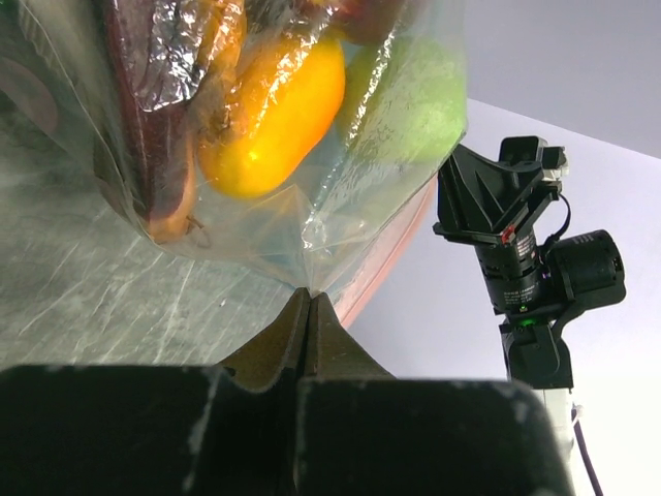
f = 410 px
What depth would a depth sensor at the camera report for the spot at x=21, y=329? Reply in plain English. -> Its depth is about 18.8 centimetres.
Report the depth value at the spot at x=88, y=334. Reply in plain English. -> It's roughly 23.3 centimetres from the lens.
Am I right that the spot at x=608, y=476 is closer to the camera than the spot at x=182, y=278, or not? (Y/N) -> N.
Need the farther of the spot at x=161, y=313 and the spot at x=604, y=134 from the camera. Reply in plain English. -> Farther: the spot at x=604, y=134
